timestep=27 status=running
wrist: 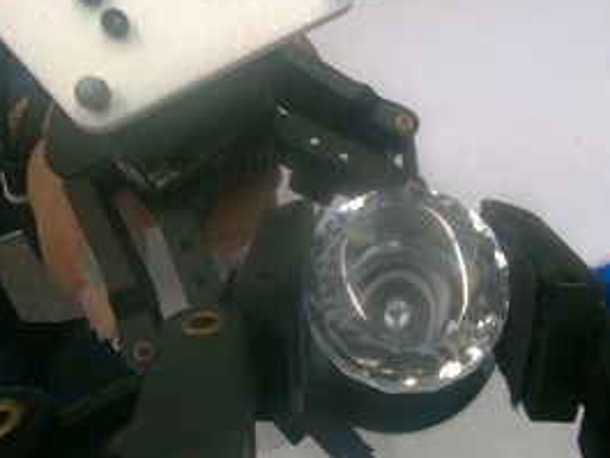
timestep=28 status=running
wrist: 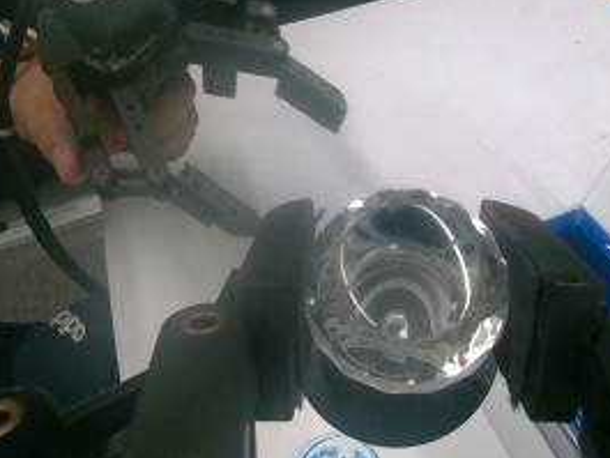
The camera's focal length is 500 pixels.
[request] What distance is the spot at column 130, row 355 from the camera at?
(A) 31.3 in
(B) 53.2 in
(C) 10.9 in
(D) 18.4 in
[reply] C
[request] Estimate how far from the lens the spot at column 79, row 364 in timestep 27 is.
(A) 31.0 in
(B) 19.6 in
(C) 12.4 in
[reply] C
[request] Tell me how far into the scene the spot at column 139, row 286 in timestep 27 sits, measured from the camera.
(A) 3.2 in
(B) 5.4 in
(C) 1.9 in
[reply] B
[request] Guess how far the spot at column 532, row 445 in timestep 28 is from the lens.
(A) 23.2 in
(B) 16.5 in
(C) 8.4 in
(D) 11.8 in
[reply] C
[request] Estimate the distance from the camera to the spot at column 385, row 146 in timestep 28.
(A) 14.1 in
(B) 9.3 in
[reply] A
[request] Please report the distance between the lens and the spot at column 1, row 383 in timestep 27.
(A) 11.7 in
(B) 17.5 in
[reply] A
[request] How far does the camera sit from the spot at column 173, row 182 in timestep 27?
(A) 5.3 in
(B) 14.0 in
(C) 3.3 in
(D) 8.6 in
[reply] A
